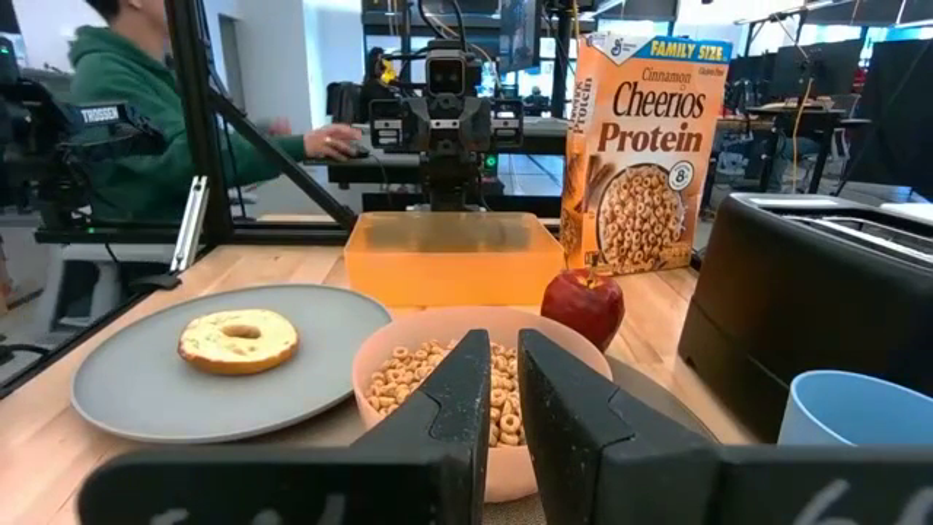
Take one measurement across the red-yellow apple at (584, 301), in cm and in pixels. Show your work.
Real size ≈ 6.8 cm
Edges: (551, 281), (620, 323)
Size in pixels = √((620 − 551)² + (323 − 281)²) = 81 px
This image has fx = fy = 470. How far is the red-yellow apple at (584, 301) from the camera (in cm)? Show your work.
Depth = focal length × real size ÷ size in pixels = 470 × 6.8 ÷ 81 = 39.5 cm
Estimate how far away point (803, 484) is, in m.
0.035
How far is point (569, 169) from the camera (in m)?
0.606
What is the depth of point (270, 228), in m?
0.761
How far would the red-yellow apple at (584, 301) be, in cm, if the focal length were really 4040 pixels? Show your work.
Depth = focal length × real size ÷ size in pixels = 4040 × 6.8 ÷ 81 = 339.2 cm
